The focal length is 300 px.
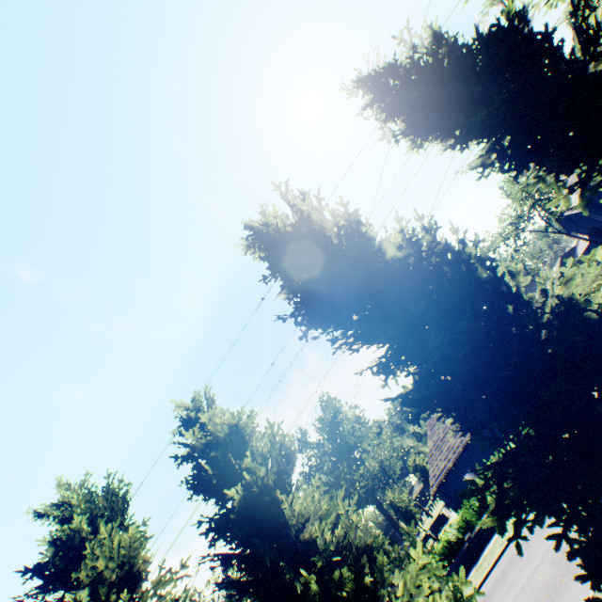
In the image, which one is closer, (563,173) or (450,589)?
(450,589)

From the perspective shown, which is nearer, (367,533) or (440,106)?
(367,533)

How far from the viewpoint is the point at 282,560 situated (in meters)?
5.77

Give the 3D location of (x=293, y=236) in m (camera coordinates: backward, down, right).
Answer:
(-7.67, -1.64, -0.20)

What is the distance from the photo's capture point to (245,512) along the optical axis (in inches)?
238

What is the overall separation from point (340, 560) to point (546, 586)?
349 inches

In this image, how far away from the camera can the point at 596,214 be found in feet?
163

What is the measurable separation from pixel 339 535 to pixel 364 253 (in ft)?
18.5

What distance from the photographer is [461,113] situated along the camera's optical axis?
7.43m

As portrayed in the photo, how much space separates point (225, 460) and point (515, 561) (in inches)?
563

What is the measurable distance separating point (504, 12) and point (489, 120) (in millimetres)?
1931

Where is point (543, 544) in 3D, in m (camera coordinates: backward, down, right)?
(-11.48, 9.28, 9.24)

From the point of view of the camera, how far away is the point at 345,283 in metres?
6.61

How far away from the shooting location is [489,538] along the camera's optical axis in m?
17.6

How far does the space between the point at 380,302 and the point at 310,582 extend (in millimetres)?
5605

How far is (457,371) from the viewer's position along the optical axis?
5.23 meters

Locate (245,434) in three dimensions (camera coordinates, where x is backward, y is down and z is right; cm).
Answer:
(-773, 342, -144)

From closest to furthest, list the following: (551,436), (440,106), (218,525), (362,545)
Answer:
1. (551,436)
2. (362,545)
3. (218,525)
4. (440,106)

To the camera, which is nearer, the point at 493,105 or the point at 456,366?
the point at 456,366

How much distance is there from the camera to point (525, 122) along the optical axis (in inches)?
249

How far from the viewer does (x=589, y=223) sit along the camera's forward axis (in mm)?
52312

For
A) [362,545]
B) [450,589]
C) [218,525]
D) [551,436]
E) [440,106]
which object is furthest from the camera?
[440,106]

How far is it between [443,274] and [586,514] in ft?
14.1
